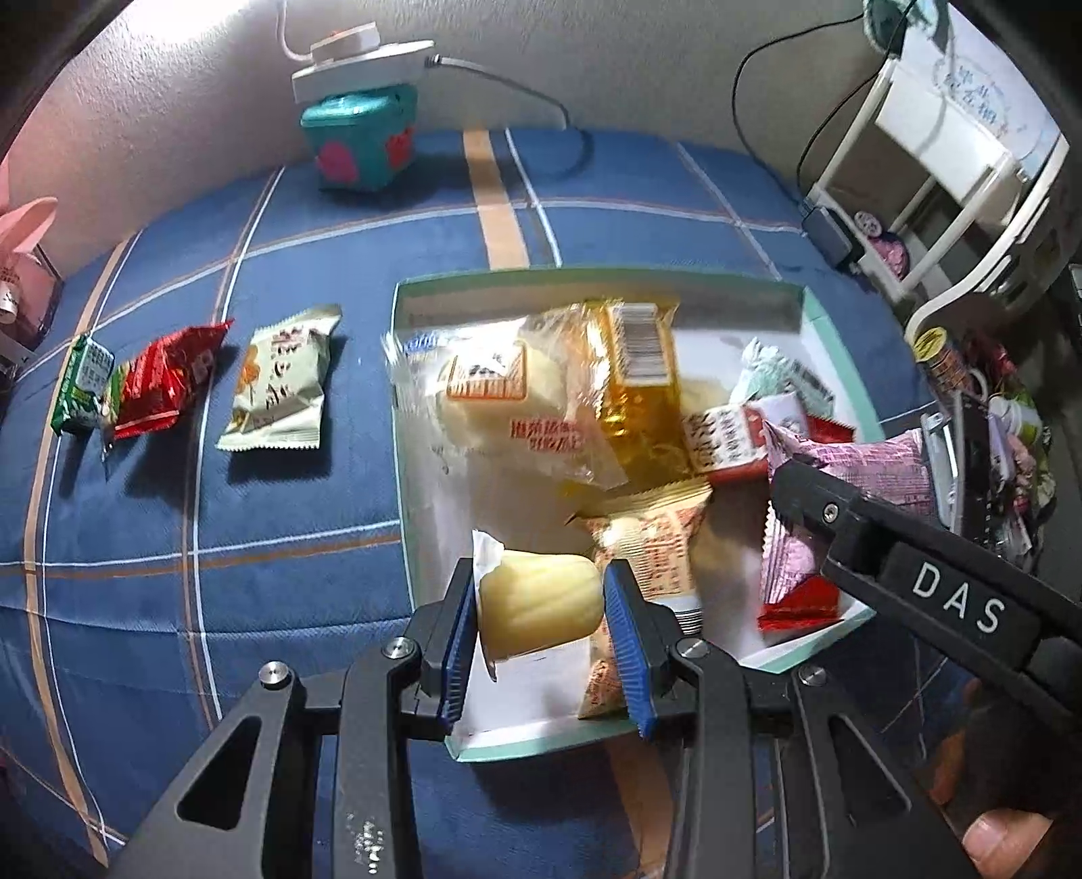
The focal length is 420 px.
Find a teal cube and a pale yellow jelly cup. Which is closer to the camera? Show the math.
Teal cube: pixel (359, 139), depth ≈ 21.9 cm
Pale yellow jelly cup: pixel (538, 599), depth ≈ 10.9 cm
Depths: 10.9 < 21.9
Closer to the camera: pale yellow jelly cup
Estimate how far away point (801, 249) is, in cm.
32.2
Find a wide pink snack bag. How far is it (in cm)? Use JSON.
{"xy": [873, 460], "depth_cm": 11.1}
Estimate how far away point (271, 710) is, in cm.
5.3
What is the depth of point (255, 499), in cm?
18.1
